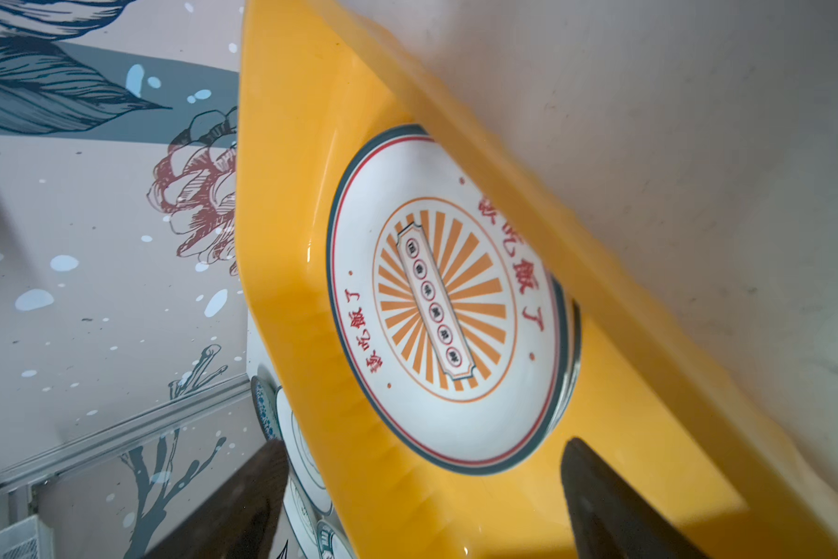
### How far am I from the top plate located at (456, 315), measured at the fingertips?
(a) 8.7 cm (b) 4.8 cm (c) 2.6 cm
(a) 8.7 cm

